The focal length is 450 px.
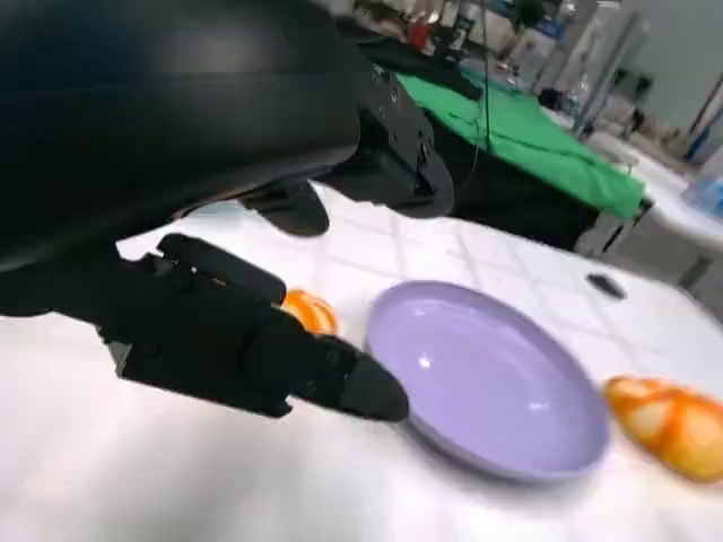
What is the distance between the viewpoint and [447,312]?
0.407 metres

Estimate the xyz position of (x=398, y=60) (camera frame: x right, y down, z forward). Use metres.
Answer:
(0.067, -0.467, 0.971)

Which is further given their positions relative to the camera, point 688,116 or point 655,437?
point 688,116

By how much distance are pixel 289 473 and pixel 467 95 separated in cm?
95.9

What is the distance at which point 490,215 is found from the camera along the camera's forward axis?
0.838 meters

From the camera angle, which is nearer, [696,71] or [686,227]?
[686,227]

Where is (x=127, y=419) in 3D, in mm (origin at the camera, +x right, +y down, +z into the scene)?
(-127, 78, 233)

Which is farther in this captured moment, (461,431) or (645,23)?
(645,23)

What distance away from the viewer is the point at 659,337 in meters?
0.544

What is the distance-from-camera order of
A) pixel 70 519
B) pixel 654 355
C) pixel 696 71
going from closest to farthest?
pixel 70 519 → pixel 654 355 → pixel 696 71

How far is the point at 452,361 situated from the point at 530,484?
10.6cm

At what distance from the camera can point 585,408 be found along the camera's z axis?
346mm

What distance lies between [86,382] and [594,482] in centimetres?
33.3

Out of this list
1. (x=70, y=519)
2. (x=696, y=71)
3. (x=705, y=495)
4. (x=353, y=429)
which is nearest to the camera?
(x=70, y=519)

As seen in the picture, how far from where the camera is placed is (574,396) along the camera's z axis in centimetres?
35.9

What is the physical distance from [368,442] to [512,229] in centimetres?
67.0

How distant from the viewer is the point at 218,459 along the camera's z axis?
9.17 inches

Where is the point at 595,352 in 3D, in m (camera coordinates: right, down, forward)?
(0.238, 0.084, 0.461)

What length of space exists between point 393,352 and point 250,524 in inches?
6.47

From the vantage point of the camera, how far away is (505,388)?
0.357 m

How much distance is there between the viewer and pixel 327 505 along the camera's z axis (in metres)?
0.232

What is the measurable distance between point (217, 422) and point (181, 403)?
2.4cm

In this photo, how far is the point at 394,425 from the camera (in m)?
0.292
